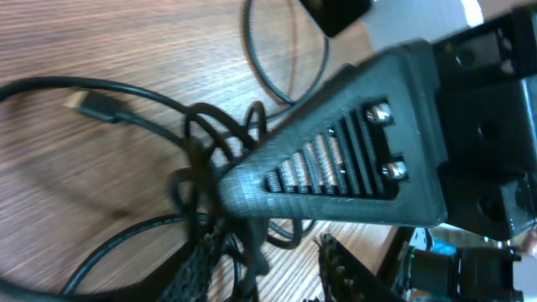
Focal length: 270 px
Is the connector right of the gripper or left of it? left
In the wrist-mounted camera's frame, is an up or a down shift needed to point at the connector? up
How far should the end effector advance along its axis to be level with the connector? A rough figure will do. approx. 0.08 m
